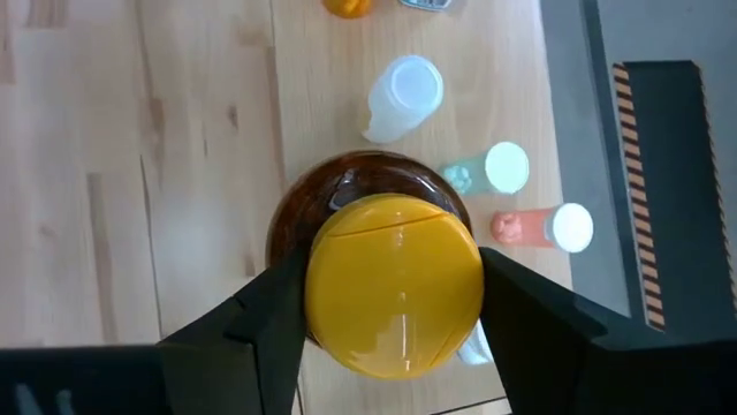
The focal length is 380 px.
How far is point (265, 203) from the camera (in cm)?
36.5
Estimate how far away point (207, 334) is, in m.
0.060
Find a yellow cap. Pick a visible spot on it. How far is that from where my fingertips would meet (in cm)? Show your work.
Where the fingertips would meet: at (402, 271), depth ≈ 10.9 cm
Yellow cap: at (395, 289), depth ≈ 9.2 cm
Ahead = object depth - fingertip depth = 9.2 - 10.9 = -1.7 cm
Right of the fingertips ≈ -0.3 cm
Down from the fingertips ≈ 0.1 cm
Distance = sqrt(ahead^2 + right^2 + down^2) = sqrt((-1.7)^2 + (-0.3)^2 + 0.1^2) = 1.7 cm
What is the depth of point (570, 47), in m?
1.445
